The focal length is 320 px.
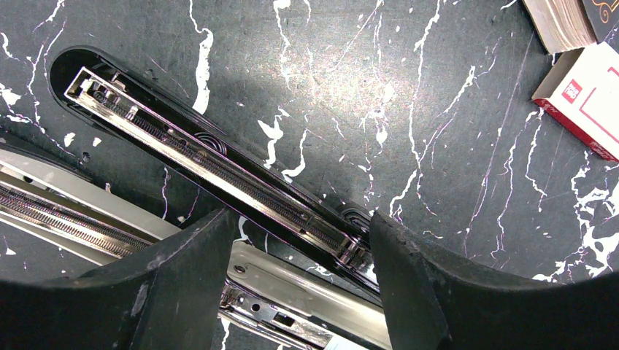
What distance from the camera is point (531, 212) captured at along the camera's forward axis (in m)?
0.189

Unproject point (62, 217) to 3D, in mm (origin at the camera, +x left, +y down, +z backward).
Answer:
(100, 16, -129)

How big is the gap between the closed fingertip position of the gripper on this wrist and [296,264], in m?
0.041

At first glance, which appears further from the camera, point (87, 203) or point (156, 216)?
point (156, 216)

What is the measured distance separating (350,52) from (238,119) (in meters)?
0.064

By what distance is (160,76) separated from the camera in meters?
0.144

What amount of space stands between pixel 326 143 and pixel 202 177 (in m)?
0.063

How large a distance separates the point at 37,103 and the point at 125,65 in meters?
0.043

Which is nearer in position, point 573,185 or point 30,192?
point 30,192

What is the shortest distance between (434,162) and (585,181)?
101 millimetres

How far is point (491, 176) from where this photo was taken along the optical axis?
7.07 inches

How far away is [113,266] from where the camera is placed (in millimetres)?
82

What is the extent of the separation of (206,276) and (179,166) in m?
0.052

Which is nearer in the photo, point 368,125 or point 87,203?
point 87,203

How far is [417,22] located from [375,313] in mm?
158

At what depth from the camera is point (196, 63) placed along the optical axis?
145mm

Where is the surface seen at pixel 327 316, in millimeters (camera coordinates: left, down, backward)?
(-12, 70, -159)

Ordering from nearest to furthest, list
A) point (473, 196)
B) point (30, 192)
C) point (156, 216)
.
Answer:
point (30, 192), point (156, 216), point (473, 196)

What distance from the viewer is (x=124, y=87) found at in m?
0.131

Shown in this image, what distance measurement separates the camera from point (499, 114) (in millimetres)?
171

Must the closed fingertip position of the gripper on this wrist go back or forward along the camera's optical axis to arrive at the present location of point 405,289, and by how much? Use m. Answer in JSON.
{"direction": "back", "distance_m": 0.053}

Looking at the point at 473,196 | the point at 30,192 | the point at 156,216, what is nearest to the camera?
the point at 30,192

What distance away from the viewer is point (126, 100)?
0.426ft

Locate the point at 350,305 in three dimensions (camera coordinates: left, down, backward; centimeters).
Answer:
(-2.5, 7.1, -17.4)

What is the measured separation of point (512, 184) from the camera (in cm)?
18.3

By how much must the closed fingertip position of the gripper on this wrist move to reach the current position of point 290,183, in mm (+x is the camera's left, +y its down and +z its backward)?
(5, -15, -15)

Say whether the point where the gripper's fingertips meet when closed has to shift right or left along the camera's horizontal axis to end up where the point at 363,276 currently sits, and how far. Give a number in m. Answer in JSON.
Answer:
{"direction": "right", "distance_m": 0.034}
